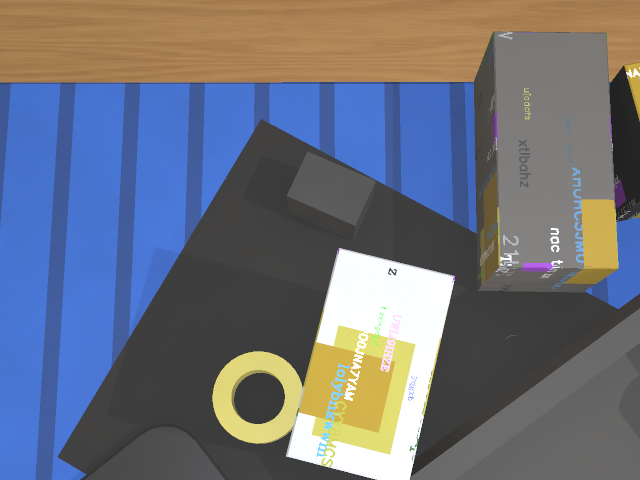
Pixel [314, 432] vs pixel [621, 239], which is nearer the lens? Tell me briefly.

I'd say pixel [314, 432].

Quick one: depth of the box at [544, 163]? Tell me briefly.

55.3 cm, roughly.

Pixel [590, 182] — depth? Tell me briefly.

Roughly 55.0 cm.

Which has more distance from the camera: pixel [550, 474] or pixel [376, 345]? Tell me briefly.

I'd go with pixel [550, 474].

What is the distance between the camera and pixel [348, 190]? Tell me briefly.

Pixel [348, 190] sits about 58.8 cm away.

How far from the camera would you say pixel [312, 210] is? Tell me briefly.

It's roughly 59.4 cm from the lens.

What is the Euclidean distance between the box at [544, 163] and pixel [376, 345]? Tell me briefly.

I'd say 16.6 cm.

